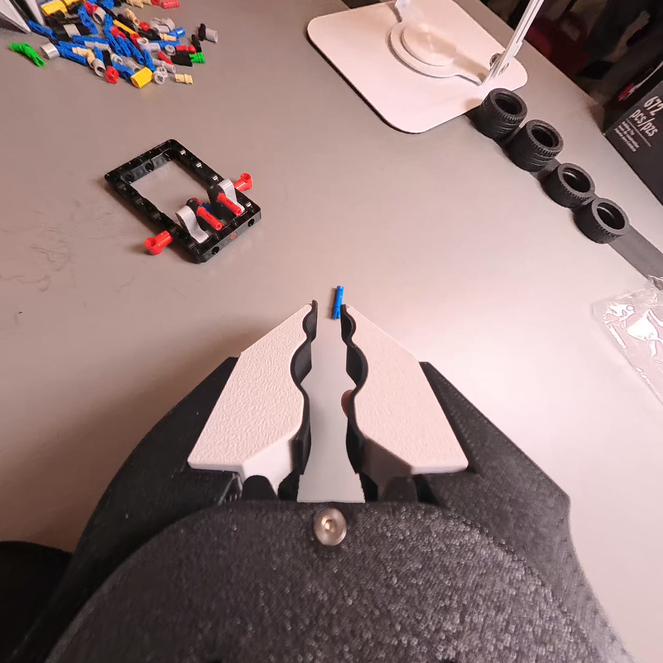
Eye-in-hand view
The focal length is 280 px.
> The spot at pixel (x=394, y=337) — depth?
19.4 cm.
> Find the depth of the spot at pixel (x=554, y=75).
34.6 cm.
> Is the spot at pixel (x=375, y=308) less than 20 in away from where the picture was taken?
Yes.
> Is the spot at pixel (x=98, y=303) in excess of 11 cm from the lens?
Yes.
